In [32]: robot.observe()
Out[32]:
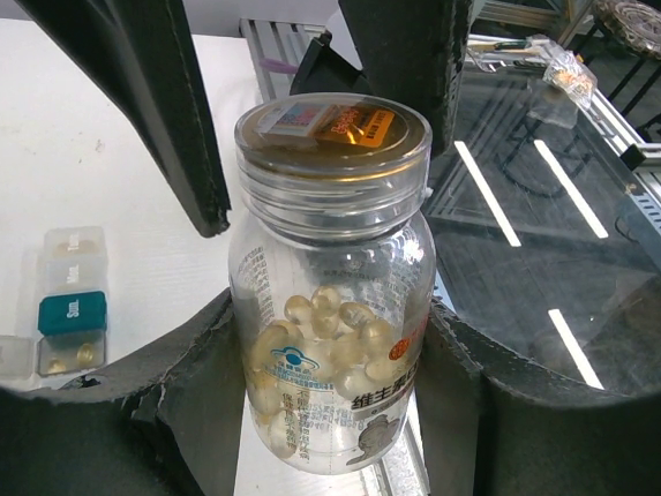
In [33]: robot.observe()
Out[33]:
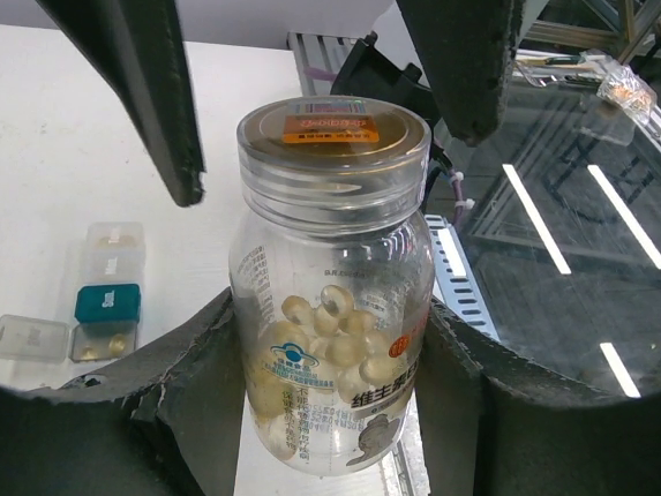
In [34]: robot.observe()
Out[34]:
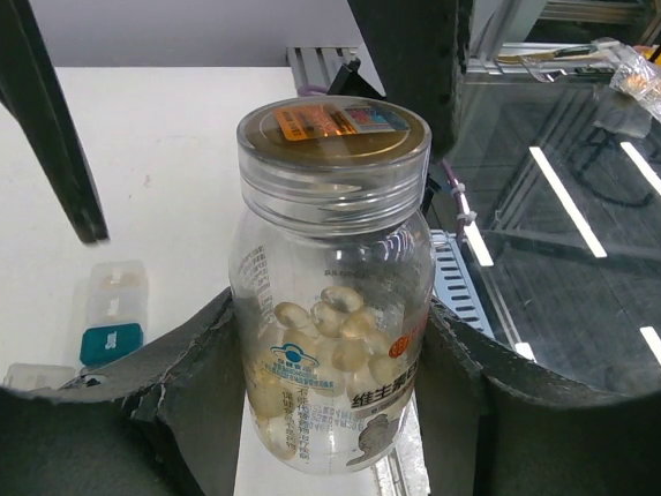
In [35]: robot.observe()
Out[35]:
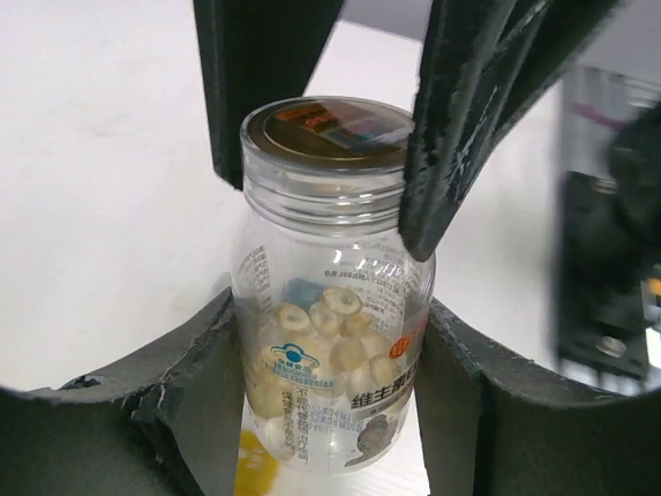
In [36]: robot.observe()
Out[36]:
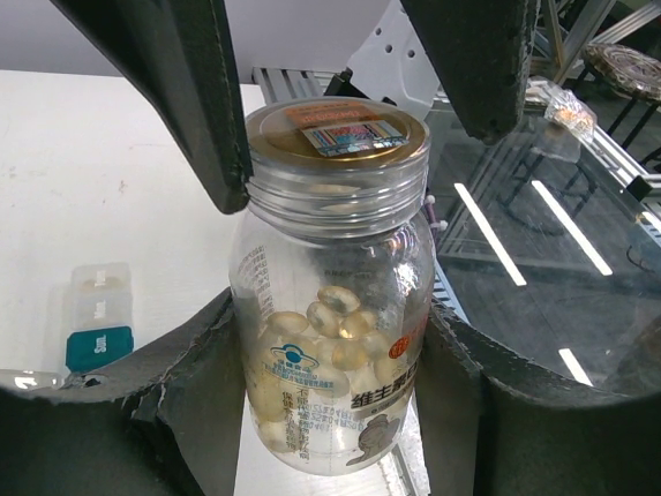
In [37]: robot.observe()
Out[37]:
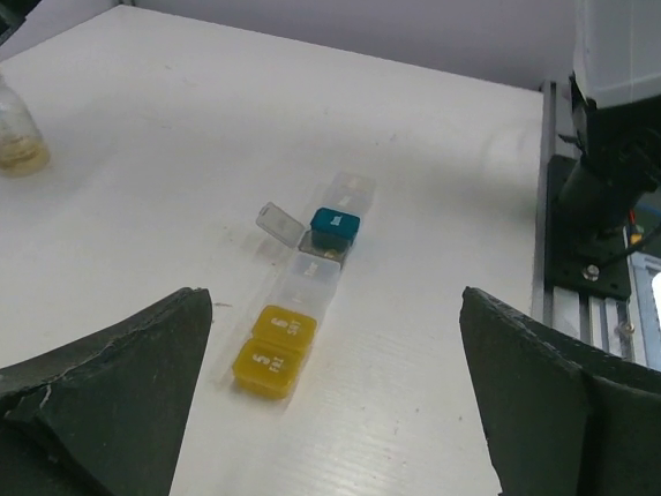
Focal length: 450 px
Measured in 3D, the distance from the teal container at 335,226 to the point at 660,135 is 26.3 cm.
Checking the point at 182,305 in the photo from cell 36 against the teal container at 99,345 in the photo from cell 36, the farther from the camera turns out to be the point at 182,305 in the photo from cell 36.
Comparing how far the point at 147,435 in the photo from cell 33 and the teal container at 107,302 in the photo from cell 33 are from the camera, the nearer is the point at 147,435 in the photo from cell 33.
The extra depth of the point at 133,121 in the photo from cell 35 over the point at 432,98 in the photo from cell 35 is 35.9 cm.
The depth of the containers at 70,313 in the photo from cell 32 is 30.0 cm.
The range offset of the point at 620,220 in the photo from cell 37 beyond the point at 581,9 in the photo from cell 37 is 9.4 cm.
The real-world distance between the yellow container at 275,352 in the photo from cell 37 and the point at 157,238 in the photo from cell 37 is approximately 17.0 cm.
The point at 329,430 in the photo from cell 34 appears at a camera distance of 11.2 cm.
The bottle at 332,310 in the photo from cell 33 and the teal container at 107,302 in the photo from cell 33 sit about 26.2 cm from each other.
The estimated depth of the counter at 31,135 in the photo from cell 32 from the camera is 40.7 cm.
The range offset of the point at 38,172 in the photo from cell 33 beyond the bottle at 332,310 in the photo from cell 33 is 29.7 cm.
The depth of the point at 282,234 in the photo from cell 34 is 8.9 cm.
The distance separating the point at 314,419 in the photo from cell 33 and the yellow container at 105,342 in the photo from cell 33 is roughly 23.4 cm.
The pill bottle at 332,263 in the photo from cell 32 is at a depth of 9.1 cm.
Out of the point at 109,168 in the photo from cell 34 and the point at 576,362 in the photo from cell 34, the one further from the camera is the point at 109,168 in the photo from cell 34.
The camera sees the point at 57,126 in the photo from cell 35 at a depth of 42.0 cm.
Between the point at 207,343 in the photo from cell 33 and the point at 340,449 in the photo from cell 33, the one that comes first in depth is the point at 207,343 in the photo from cell 33.
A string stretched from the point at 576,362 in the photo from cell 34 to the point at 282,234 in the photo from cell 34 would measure 37.8 cm.
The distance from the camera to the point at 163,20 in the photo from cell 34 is 56.7 cm.
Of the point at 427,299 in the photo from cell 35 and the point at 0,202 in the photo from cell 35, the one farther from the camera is the point at 0,202 in the photo from cell 35.
